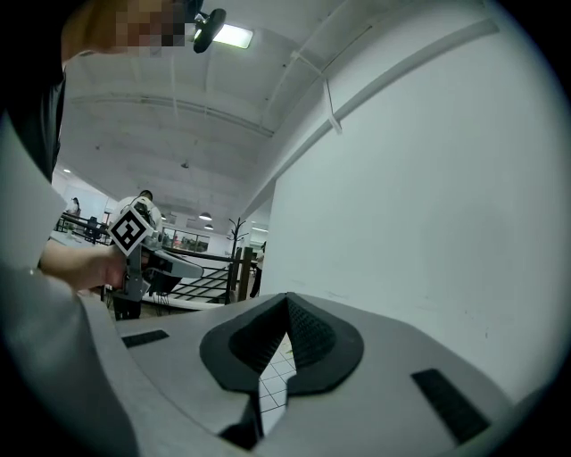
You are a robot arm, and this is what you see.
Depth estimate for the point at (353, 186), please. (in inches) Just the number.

23.8

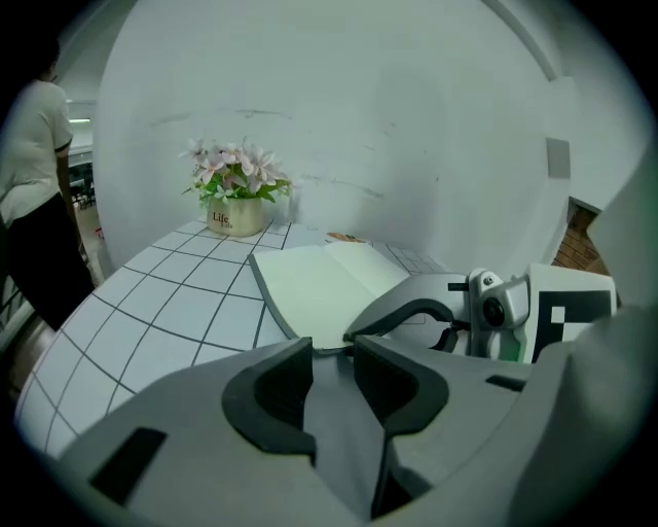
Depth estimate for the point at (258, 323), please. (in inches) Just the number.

6.0

